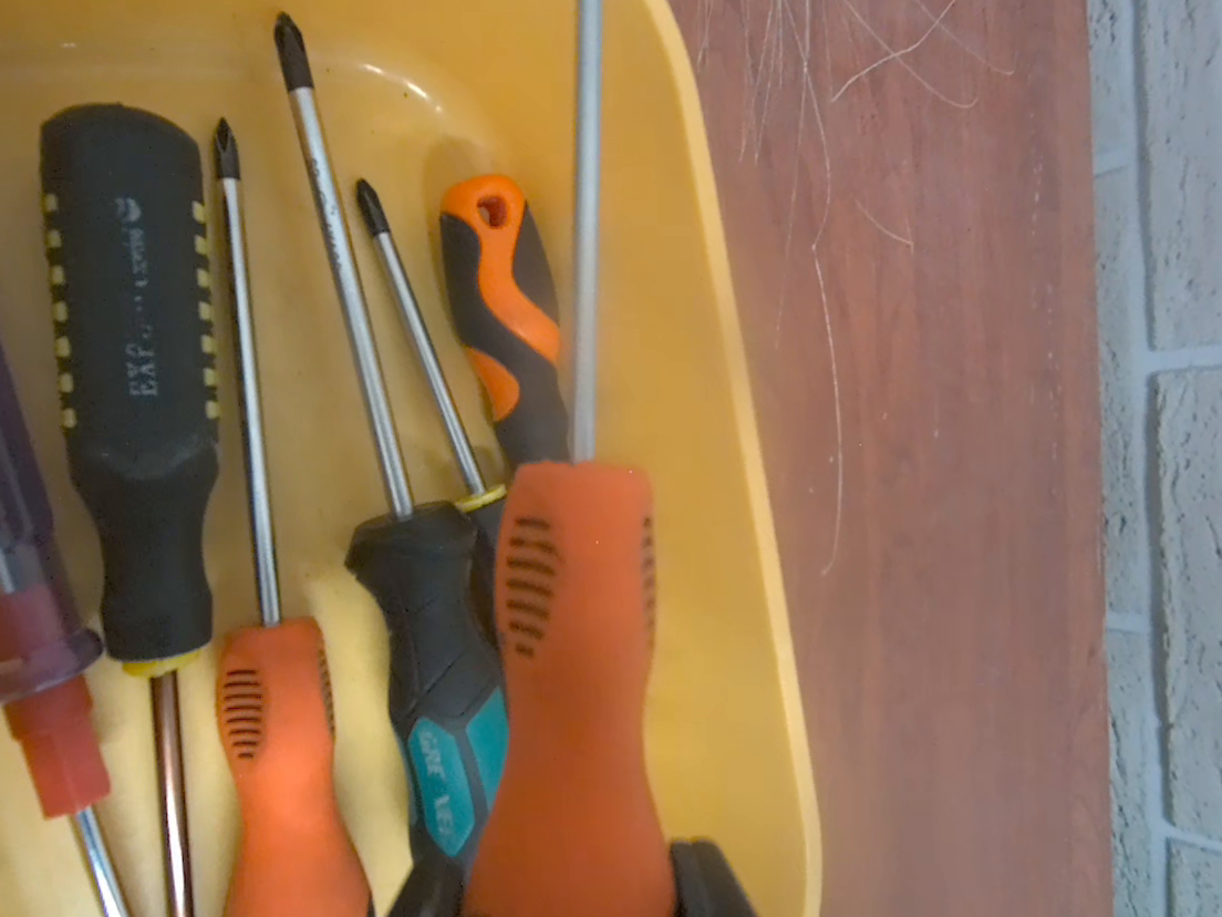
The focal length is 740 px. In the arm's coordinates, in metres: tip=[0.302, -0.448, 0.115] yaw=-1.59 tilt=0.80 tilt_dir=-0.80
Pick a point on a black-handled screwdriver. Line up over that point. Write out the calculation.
Black-handled screwdriver: at (117, 158)
Where the gripper would land: (341, 707)
Error right in the image ≈ -0.048 m
Error up in the image ≈ 0.097 m
Image right, in the arm's axes = (cos(yaw), sin(yaw)) = (cos(-1.59), sin(-1.59)) = (-0.019, -1.000)
Image up, in the arm's axes = (-sin(yaw), cos(yaw)) = (1.000, -0.019)
Move = error right × image right + error up × image up = -0.048 × (-0.019, -1.000) + 0.097 × (1.000, -0.019) = (0.098, 0.046) m
New position = tip + move = (0.302, -0.448) + (0.098, 0.046) = (0.400, -0.402) m
Length of the move = √(0.098² + 0.046²) = 0.108 m
Already lined up (within 0.02 m)? 0.108 ≥ 0.02, so no
